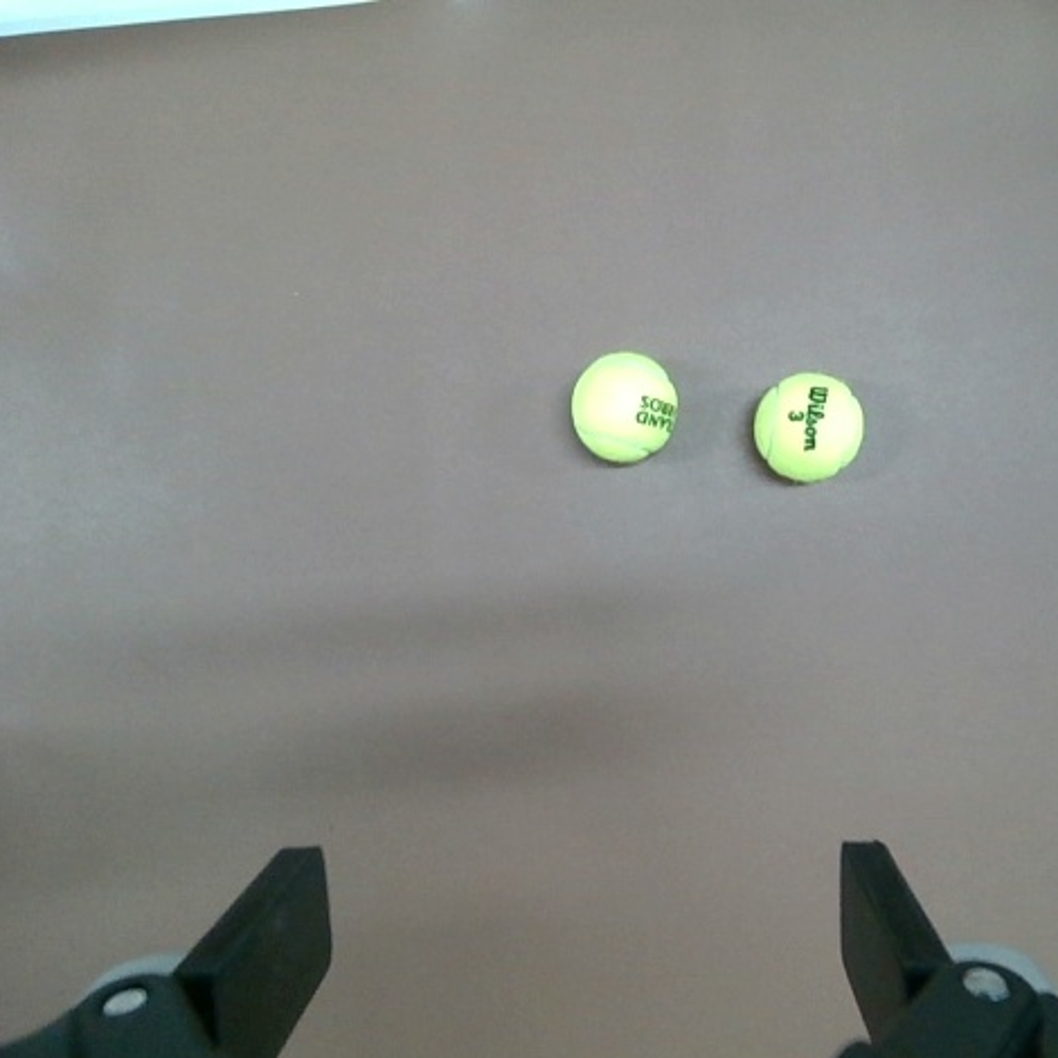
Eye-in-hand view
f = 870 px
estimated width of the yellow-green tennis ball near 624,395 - 6.6cm
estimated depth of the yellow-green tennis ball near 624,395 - 53.4cm
